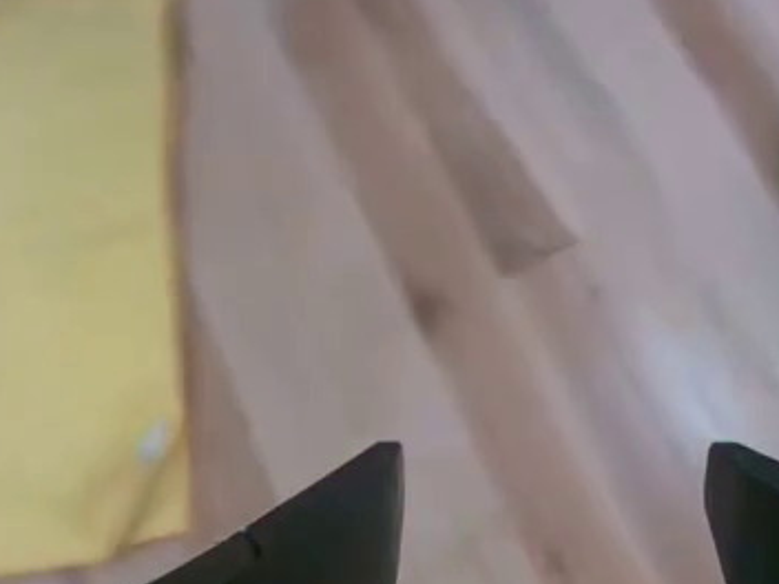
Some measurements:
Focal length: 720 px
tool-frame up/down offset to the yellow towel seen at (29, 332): 59 millimetres down
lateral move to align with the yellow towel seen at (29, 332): 230 millimetres to the left
